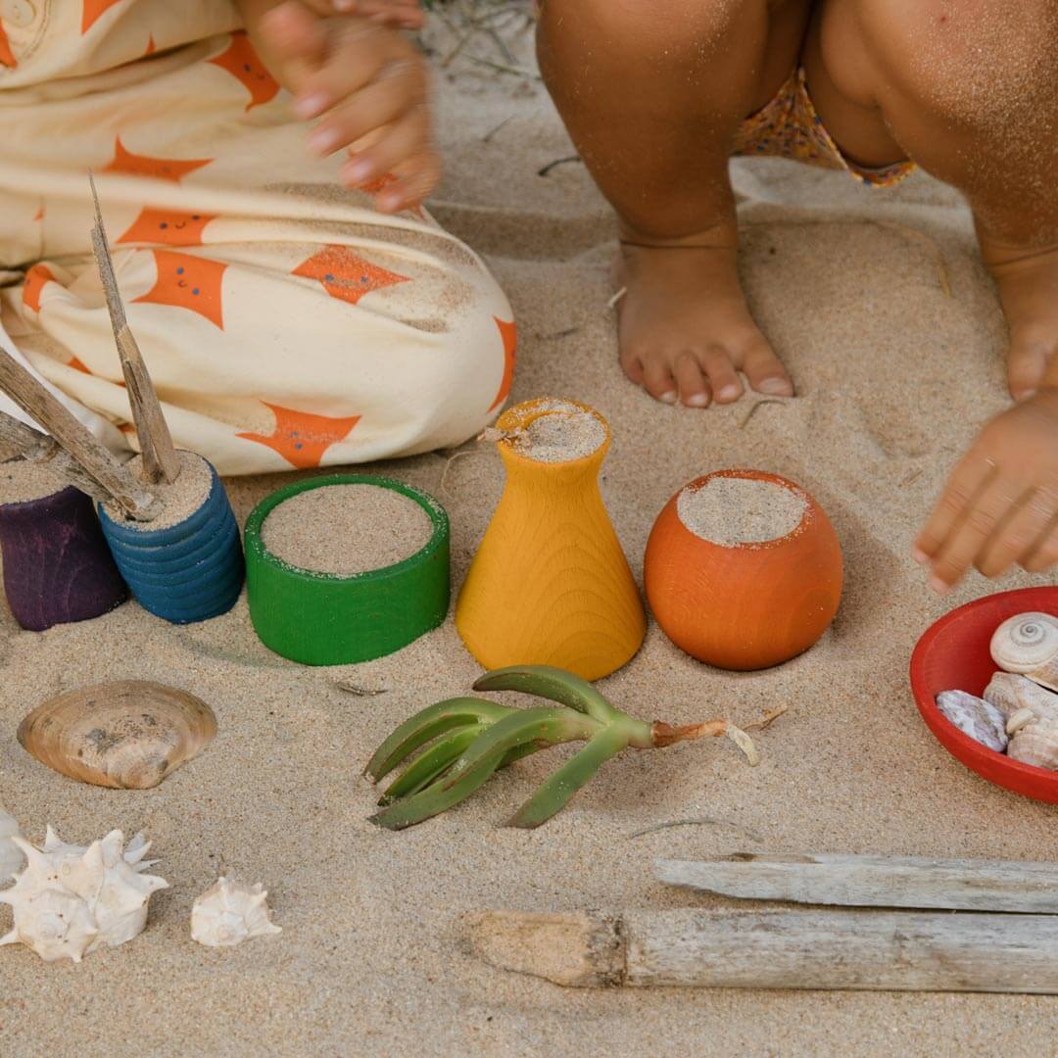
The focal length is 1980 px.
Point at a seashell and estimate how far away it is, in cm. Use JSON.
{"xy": [120, 732], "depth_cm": 64.1}
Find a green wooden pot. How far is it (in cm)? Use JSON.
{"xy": [351, 599], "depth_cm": 67.1}
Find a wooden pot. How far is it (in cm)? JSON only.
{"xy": [552, 567], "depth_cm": 66.6}
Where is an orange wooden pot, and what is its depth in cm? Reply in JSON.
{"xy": [743, 586], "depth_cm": 65.5}
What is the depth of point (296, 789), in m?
0.639
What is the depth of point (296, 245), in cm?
76.9
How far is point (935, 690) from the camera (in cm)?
64.5
